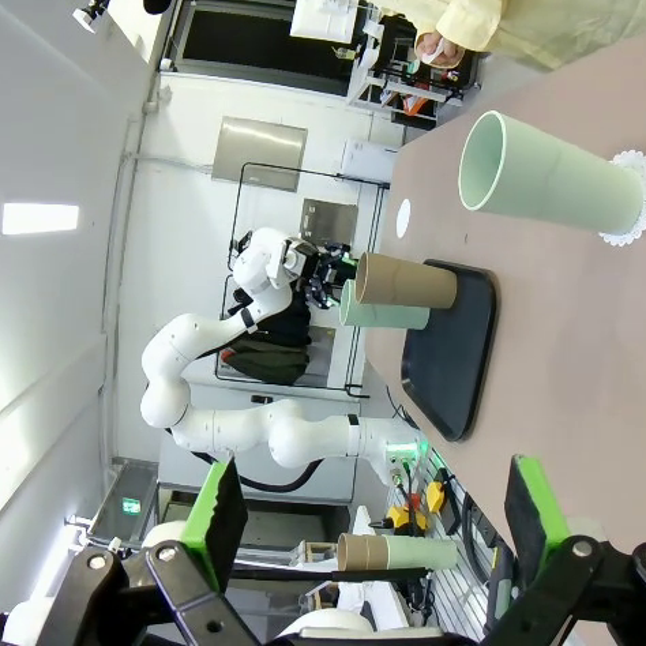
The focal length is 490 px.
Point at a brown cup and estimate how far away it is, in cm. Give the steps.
Pixel: (389, 281)
Endpoints: (357, 277), (455, 284)
Size in the image = √((455 - 357)² + (284 - 277)²) = 98 px
Real size ≈ 16.3 cm
Depth = focal length × real size / size in the image = 490 × 16.3 / 98 = 81.5 cm
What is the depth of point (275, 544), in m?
4.835
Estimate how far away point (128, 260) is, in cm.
427.8
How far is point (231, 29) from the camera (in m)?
4.054
